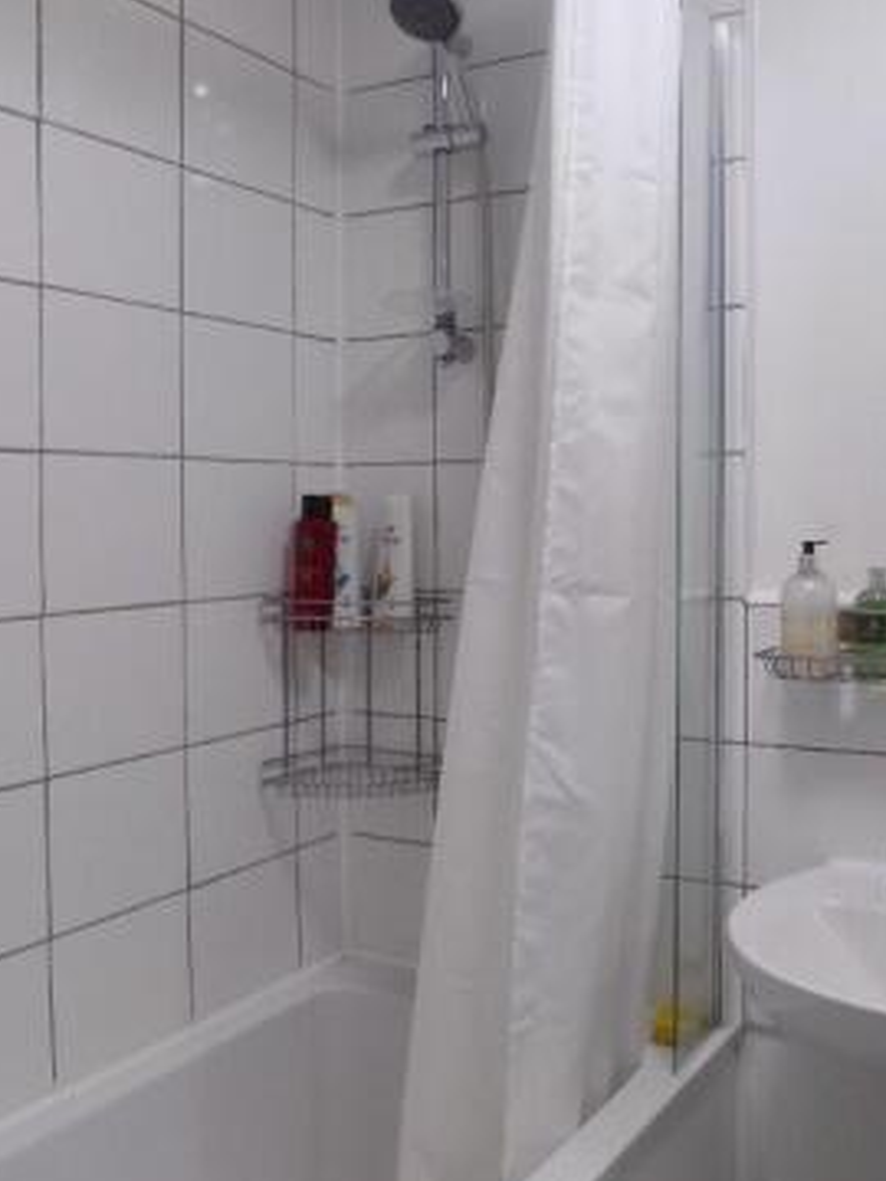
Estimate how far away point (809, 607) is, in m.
1.63
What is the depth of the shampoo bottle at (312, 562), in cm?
197.5
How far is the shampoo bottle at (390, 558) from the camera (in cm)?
200.5
